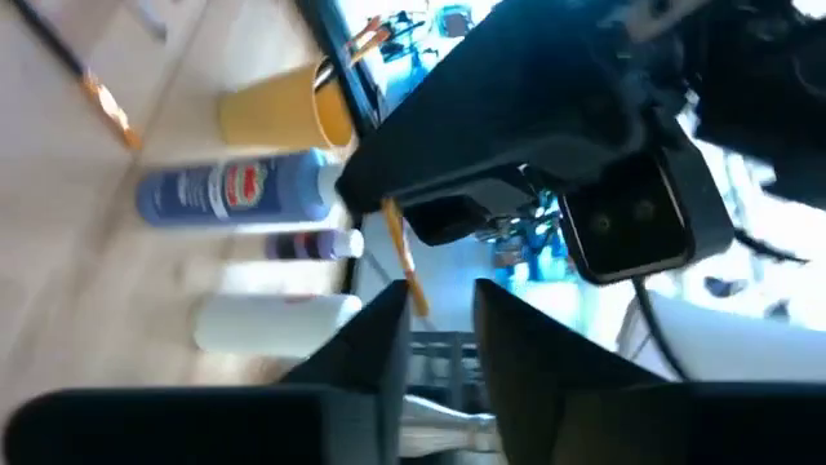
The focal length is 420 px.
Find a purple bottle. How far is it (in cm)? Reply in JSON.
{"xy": [271, 189], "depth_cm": 26.7}
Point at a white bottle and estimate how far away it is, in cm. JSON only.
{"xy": [256, 323], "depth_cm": 32.4}
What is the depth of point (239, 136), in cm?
38.6
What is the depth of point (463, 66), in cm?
11.5
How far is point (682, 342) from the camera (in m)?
0.333
